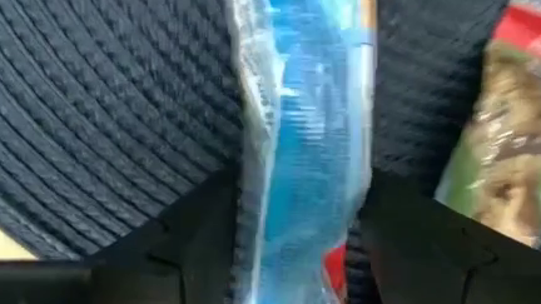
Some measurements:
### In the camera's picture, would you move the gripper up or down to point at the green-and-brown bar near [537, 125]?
up

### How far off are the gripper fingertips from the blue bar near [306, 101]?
0.031 m

